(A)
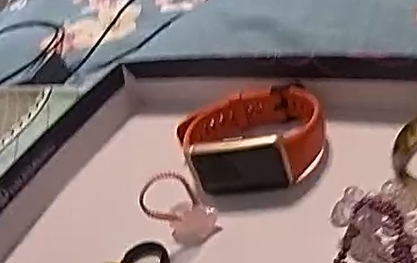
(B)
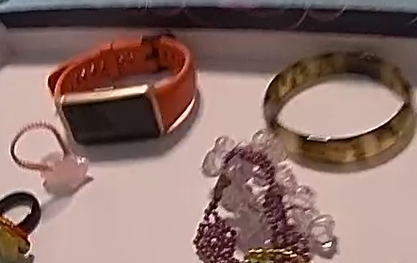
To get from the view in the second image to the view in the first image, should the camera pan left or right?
left
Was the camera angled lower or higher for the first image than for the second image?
higher
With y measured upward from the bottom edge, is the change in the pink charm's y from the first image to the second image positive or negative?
positive
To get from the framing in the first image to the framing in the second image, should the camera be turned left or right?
right
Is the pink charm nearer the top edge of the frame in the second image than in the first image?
yes
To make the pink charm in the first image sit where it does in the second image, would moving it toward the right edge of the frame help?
no
